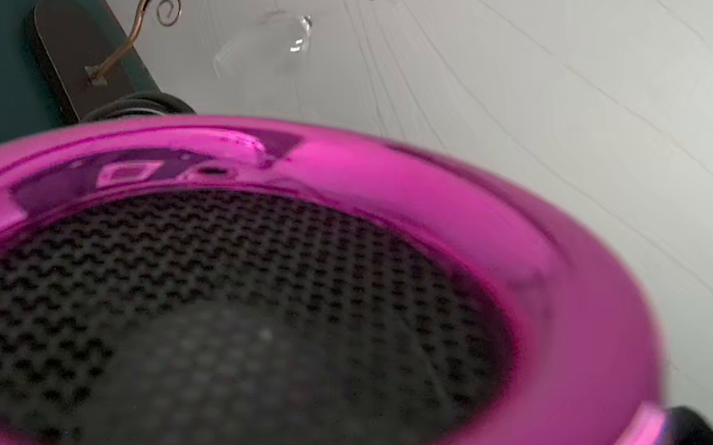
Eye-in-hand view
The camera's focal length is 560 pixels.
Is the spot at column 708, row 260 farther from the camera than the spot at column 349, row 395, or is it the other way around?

spot at column 708, row 260

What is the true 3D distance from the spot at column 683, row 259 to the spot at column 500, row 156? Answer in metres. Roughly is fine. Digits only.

0.21

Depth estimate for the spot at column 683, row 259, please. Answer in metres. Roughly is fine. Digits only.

0.77

